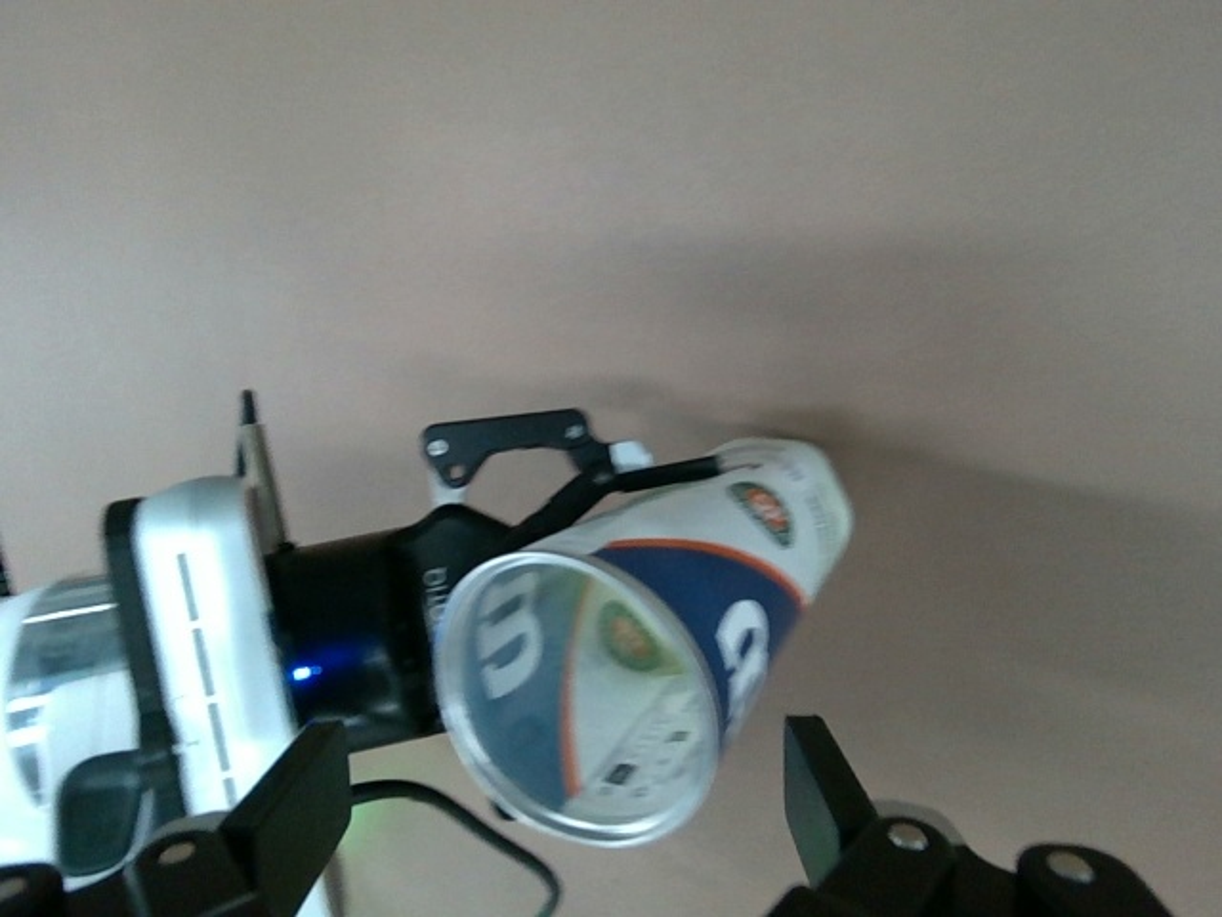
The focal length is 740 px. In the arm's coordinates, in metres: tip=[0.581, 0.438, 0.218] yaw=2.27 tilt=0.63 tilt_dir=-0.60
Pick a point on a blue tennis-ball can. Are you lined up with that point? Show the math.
Blue tennis-ball can: pixel (743, 574)
Where the gripper would land if it went straight down: (795, 538)
Error right in the picture ≈ 0.004 m
Error up in the picture ≈ 0.007 m (measured in the arm's xy plane; from this camera angle, the point appears below the landing spot)
Picture right, in the arm's axes = (cos(yaw), sin(yaw)) = (cos(2.27), sin(2.27)) = (-0.644, 0.765)
Picture up, in the arm's axes = (-sin(yaw), cos(yaw)) = (-0.765, -0.644)
Move = error right * picture right + error up * picture up = 0.004 * (-0.644, 0.765) + 0.007 * (-0.765, -0.644) = (-0.008, -0.001) m
New position = tip + move = (0.581, 0.438) + (-0.008, -0.001) = (0.573, 0.437) m
Distance to move = sqrt((-0.008)^2 + (-0.001)^2) = 0.008 m
Lined up (within 0.02 m)? 0.008 < 0.02, so yes
